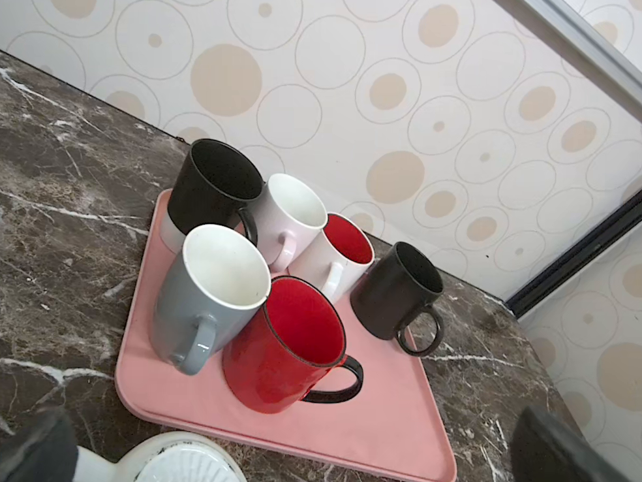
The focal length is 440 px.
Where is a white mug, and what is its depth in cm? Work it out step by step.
Position in the image: (291, 236)
Endpoints: (259, 198), (307, 246)
Apparent size = √((307 - 259)² + (246 - 198)²) = 68 px
Physical size ≈ 7.2 cm
Depth = focal length · physical size / apparent size = 440 · 7.2 / 68 = 46.6 cm
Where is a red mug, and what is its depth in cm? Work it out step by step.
Position in the image: (275, 369)
Endpoints: (225, 377), (343, 325)
Apparent size = √((343 - 225)² + (377 - 325)²) = 129 px
Physical size ≈ 11.5 cm
Depth = focal length · physical size / apparent size = 440 · 11.5 / 129 = 39.2 cm
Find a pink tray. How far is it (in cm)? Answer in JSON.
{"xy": [379, 434], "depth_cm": 46.1}
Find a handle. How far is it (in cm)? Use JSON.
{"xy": [335, 396], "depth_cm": 40.9}
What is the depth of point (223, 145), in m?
0.486
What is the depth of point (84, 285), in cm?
39.2
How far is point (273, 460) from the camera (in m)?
0.377
